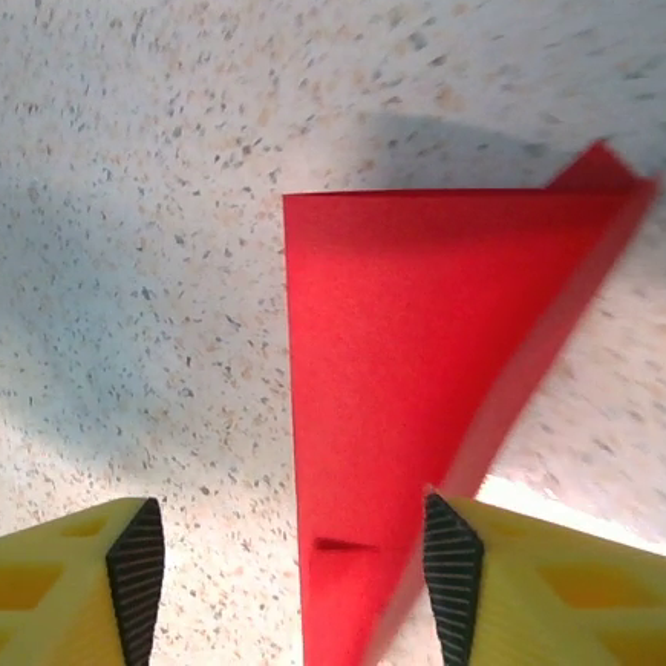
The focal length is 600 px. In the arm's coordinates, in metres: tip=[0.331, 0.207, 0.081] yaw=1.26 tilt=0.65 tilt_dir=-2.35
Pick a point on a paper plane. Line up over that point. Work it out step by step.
Paper plane: pixel (423, 375)
Spot straight below the gripper: (457, 392)
Gap right in the picture ≈ -0.008 m
Gap up in the picture ≈ 0.004 m
Picture right, in the arm's axes = (cos(yaw), sin(yaw)) = (cos(1.26), sin(1.26)) = (0.306, 0.952)
Picture up, in the arm's axes = (-sin(yaw), cos(yaw)) = (-0.952, 0.306)
Move = gap right · picture right + gap up · picture up = -0.008 · (0.306, 0.952) + 0.004 · (-0.952, 0.306) = (-0.006, -0.006) m
Target = tip + move = (0.331, 0.207) + (-0.006, -0.006) = (0.325, 0.201) m
Distance to move = √((-0.006)² + (-0.006)²) = 0.008 m
Already lined up (within 0.02 m)? 0.008 < 0.02, so yes
